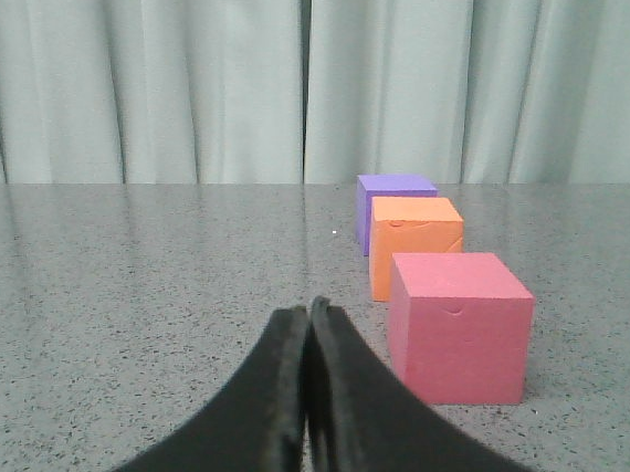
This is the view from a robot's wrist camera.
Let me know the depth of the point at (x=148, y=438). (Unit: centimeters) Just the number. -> 25.7
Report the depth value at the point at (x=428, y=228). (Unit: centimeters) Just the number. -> 37.2
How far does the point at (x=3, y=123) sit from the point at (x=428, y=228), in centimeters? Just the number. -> 59.5
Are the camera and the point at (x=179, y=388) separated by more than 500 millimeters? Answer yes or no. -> no
